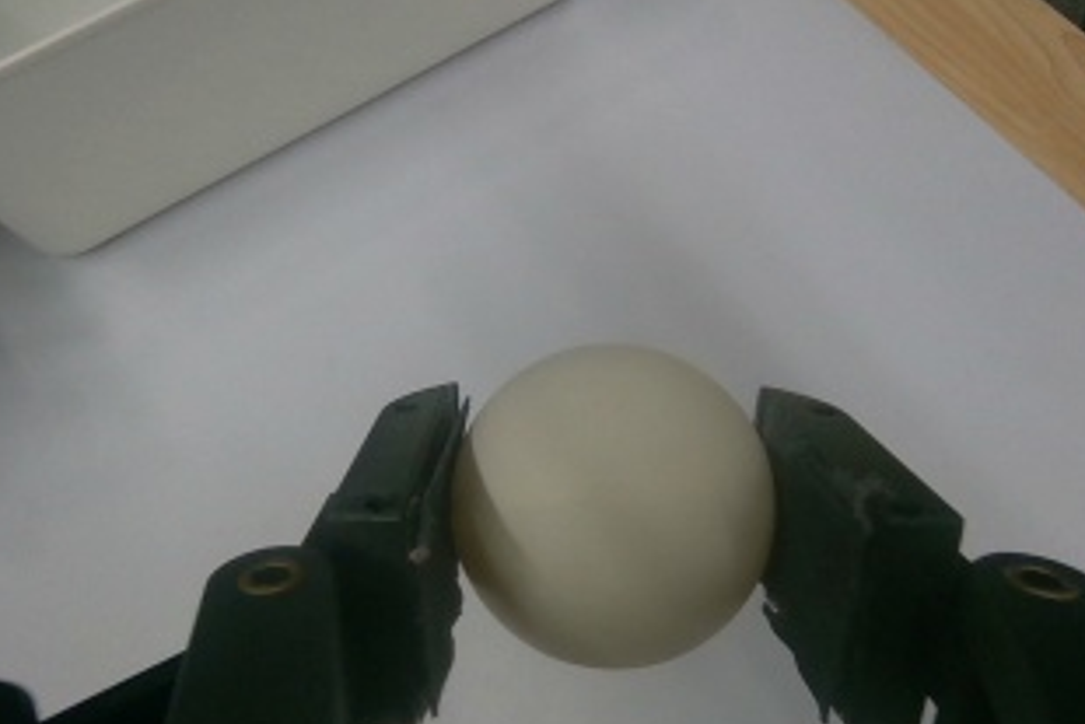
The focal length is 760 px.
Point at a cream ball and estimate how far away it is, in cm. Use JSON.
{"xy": [614, 505], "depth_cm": 8.5}
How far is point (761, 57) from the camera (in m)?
0.343
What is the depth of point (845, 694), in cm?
7.6
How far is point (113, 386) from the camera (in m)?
0.295
